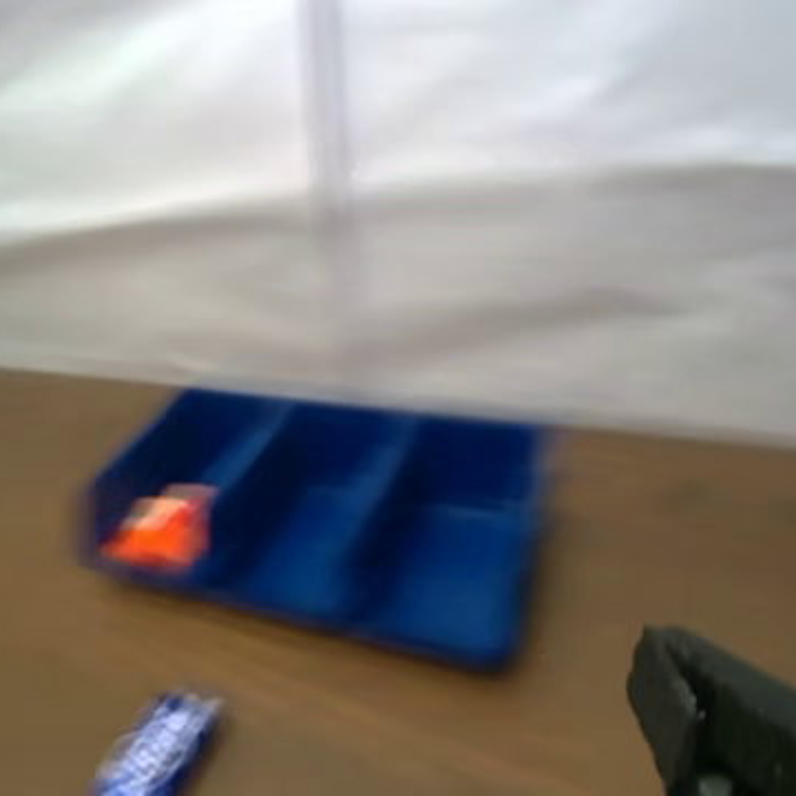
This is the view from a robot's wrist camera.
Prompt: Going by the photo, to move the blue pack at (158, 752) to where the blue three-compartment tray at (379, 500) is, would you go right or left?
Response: right

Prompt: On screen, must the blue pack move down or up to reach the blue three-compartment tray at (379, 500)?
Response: up

